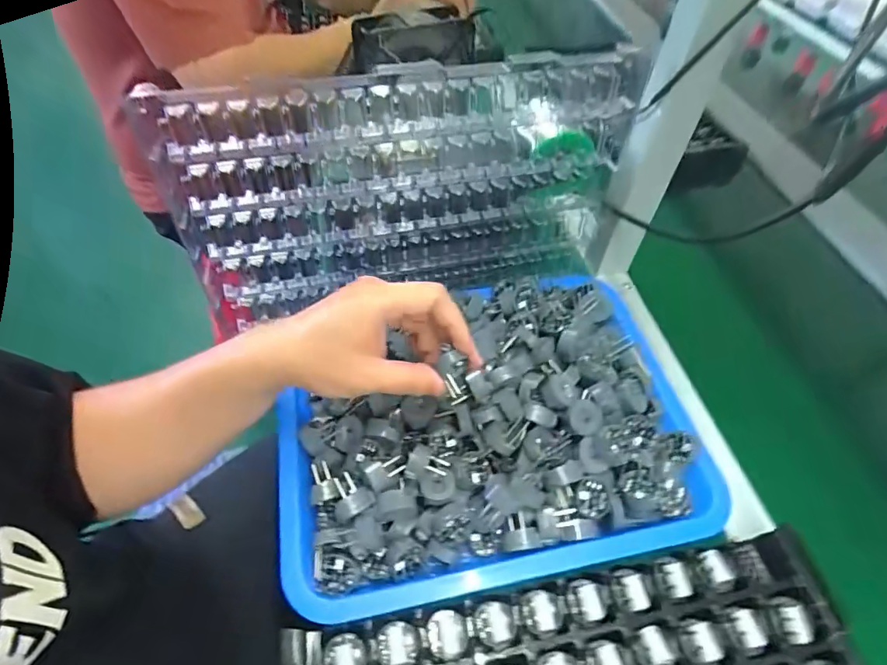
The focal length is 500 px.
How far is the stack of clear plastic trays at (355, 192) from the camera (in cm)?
42.7
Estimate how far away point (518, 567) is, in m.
0.370
